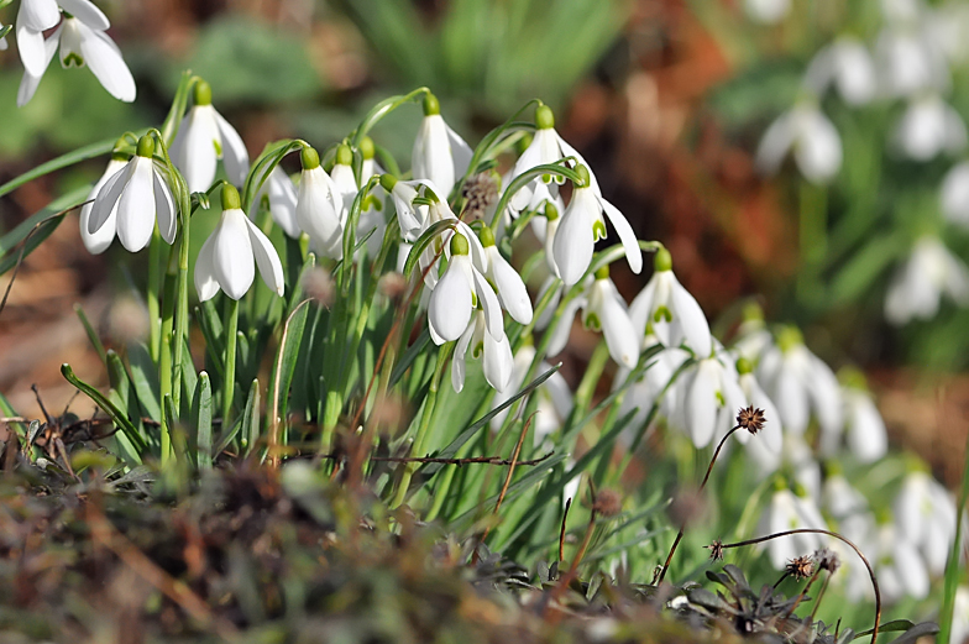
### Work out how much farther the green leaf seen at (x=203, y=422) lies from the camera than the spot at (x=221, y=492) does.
approximately 0.048 m

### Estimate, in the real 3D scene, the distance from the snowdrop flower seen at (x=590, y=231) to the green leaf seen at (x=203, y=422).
approximately 0.110 m

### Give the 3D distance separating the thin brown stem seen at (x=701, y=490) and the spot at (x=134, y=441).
approximately 0.155 m

